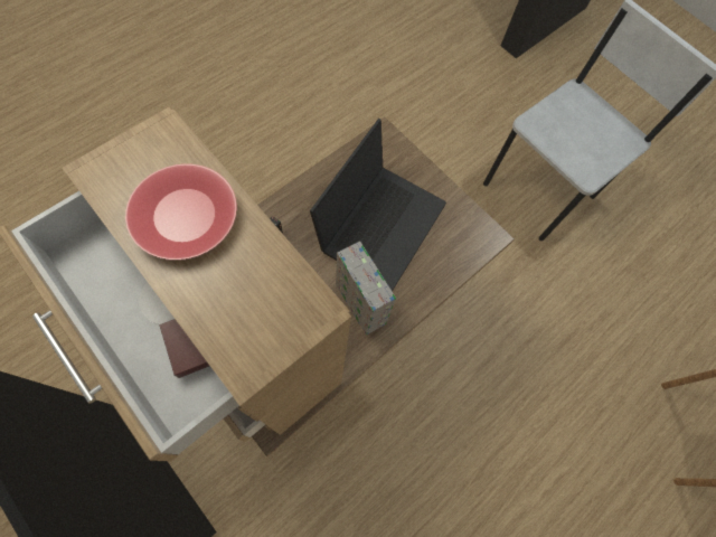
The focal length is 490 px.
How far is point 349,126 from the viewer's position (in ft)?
8.345

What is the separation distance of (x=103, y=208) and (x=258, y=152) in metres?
1.788

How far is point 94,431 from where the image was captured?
1.445m

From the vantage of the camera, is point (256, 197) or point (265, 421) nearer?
point (265, 421)

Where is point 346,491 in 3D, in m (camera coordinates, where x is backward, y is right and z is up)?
(-1.899, -0.045, -0.857)

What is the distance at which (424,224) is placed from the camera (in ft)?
4.599

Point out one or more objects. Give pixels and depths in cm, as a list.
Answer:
- plate (180, 212): 73.8 cm
- laptop (375, 210): 140.8 cm
- box (364, 288): 110.5 cm

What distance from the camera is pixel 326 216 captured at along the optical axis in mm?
1258

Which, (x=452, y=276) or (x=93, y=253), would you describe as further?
(x=452, y=276)

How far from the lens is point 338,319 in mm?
693

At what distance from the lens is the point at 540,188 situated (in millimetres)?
2467

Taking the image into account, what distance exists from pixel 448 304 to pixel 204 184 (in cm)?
161.6

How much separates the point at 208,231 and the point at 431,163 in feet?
3.026

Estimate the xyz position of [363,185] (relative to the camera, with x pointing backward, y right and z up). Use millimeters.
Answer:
(-1387, 14, 234)

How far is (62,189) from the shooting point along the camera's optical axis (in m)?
2.317

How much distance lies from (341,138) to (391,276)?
137.4 centimetres

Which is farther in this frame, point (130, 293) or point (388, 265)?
point (388, 265)

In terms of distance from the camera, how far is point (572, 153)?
6.537ft
